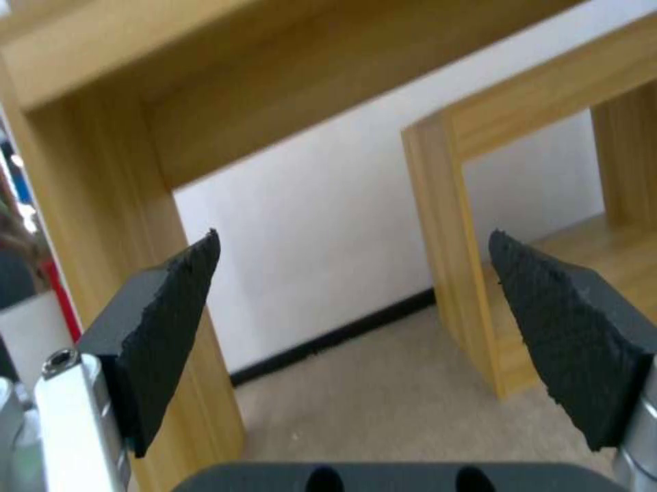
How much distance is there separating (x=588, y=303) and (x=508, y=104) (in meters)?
0.687

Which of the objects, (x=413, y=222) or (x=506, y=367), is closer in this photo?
(x=506, y=367)

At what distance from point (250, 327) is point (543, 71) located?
3.497 ft

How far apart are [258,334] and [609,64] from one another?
115.0 centimetres

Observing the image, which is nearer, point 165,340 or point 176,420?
point 165,340

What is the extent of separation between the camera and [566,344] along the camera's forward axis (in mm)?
86

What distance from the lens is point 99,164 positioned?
630 mm

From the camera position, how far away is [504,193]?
3.905ft

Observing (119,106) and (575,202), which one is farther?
(575,202)

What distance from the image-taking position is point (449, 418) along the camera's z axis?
744mm

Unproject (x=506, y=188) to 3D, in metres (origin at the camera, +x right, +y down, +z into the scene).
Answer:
(0.635, -0.152, 1.189)

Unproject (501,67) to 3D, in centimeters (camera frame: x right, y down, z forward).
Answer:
(59.5, -45.9, 113.8)

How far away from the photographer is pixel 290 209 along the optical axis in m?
1.214

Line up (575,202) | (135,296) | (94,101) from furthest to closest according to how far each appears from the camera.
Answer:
(575,202), (94,101), (135,296)

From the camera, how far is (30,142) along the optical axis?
0.506 metres

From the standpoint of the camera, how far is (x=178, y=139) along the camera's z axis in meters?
0.869

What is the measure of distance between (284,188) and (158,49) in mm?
696

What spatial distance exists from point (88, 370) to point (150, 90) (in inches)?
34.14

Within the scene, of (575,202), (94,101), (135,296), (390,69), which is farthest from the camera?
(575,202)

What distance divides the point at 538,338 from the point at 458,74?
1.204 meters

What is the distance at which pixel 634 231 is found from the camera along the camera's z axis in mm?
893

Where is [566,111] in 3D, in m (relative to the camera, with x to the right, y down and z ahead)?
(0.472, -0.200, 0.655)

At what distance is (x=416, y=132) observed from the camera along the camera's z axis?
0.840 metres
